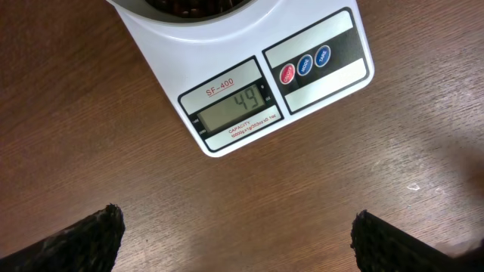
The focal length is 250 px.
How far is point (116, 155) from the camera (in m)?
0.229
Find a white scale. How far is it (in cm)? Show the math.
Position in the image: (252, 66)
Opposite edges: (157, 78), (371, 78)
Size in pixels = 371 - 157 = 214 px
Actual size: about 16.5 cm
Depth = focal length * actual size / size in pixels = 250 * 16.5 / 214 = 19.3 cm
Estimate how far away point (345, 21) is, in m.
0.175
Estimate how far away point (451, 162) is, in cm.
22.5
